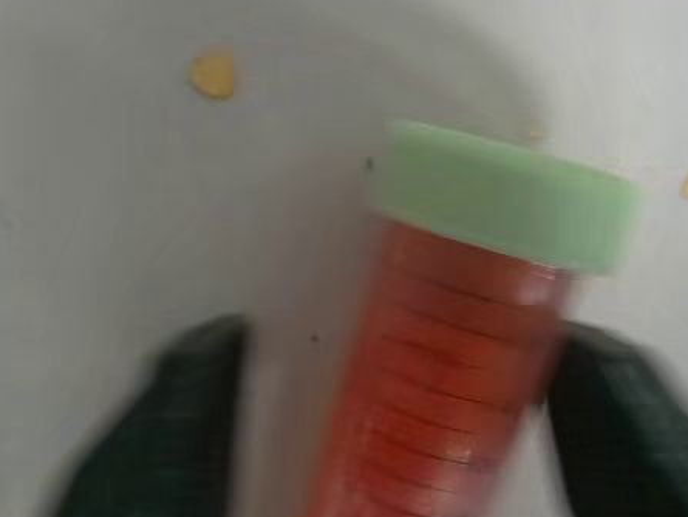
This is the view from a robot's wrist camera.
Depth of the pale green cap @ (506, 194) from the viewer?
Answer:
7.7 cm
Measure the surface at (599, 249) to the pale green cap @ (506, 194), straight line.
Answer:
1.6 cm
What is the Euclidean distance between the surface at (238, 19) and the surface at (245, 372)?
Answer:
5.5 cm
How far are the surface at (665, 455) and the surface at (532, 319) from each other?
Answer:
2.3 cm
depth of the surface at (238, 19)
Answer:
9.4 cm
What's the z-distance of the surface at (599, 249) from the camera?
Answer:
8.2 cm
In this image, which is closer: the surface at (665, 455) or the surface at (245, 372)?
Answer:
The surface at (665, 455)
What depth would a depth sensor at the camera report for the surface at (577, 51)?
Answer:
9.9 cm
